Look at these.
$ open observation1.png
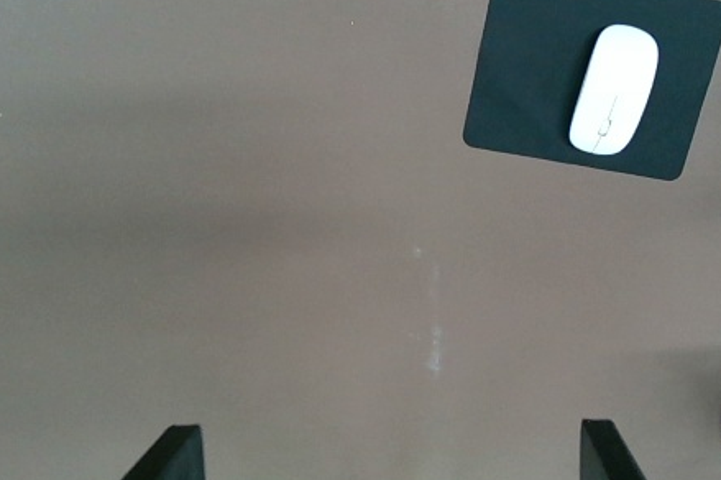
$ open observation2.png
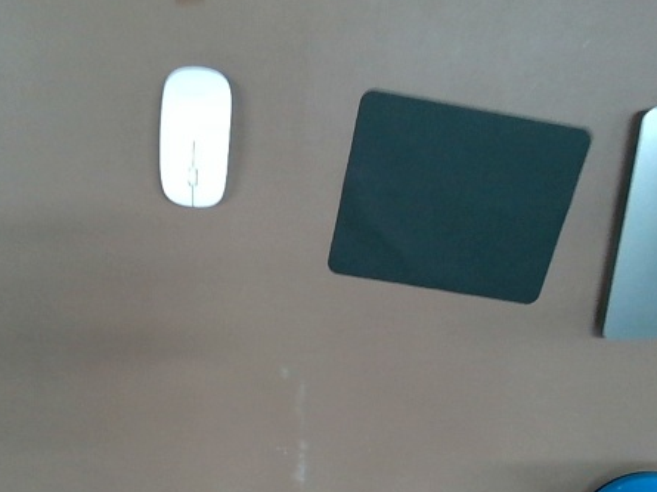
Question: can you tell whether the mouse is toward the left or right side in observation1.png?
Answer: Right

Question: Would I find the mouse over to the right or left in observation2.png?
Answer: Left

